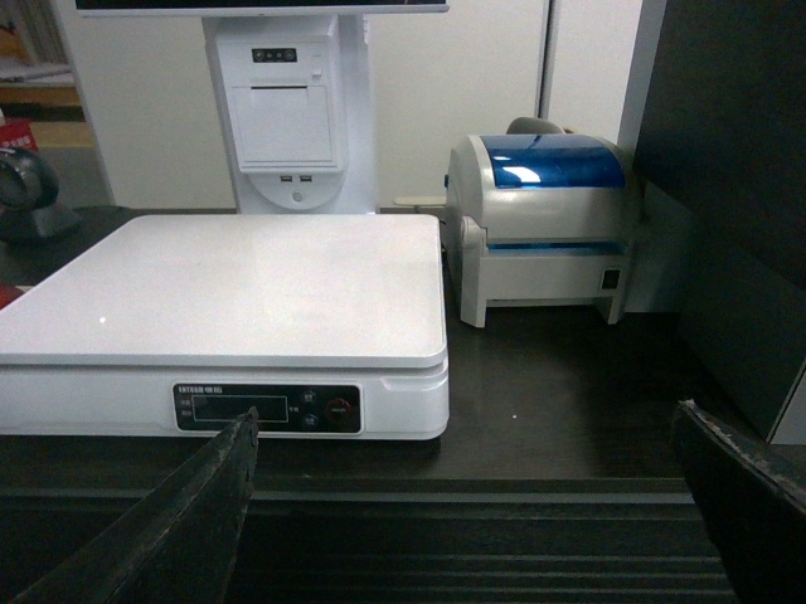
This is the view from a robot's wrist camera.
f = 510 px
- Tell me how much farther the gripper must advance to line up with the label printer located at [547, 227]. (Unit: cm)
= 39
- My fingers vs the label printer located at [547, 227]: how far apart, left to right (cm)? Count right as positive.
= 11
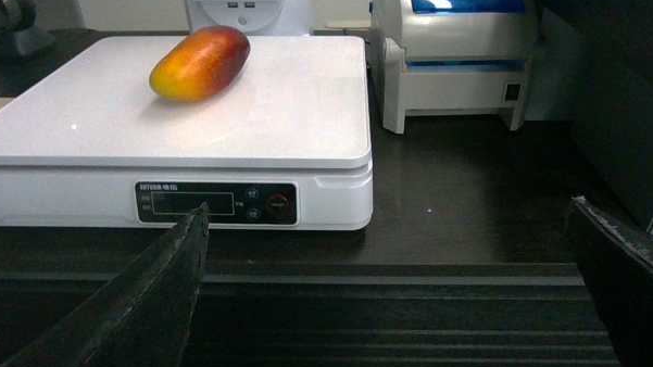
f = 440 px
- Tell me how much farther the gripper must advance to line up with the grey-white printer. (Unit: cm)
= 39
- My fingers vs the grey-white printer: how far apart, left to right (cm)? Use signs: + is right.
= 11
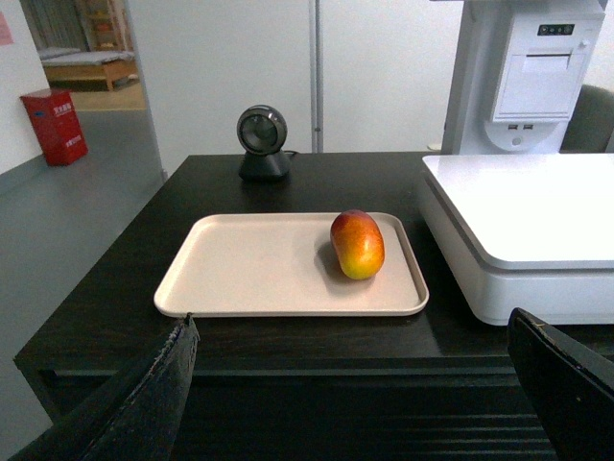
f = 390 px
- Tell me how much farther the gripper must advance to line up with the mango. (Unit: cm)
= 31
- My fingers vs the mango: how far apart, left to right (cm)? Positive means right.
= 4
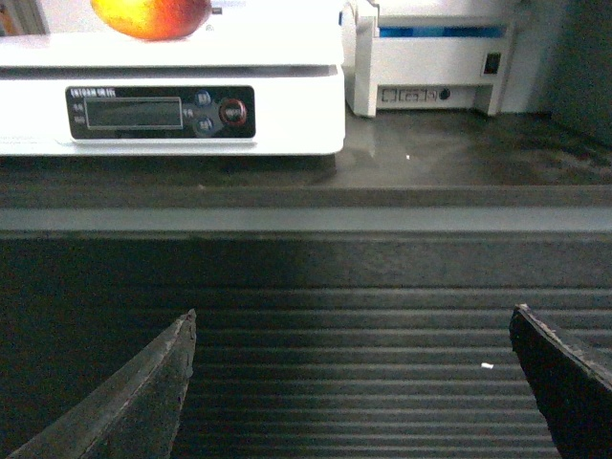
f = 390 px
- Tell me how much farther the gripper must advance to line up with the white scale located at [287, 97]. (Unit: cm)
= 21
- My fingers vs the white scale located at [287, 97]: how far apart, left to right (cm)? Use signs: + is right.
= -3
